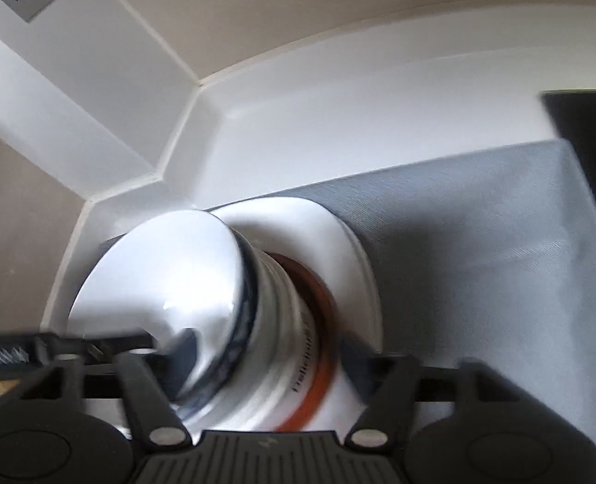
- pixel (354,139) depth: 0.295 metres.
- distance from camera to pixel (525,383): 0.150 metres.
- camera depth of pixel (559,357): 0.145 metres.
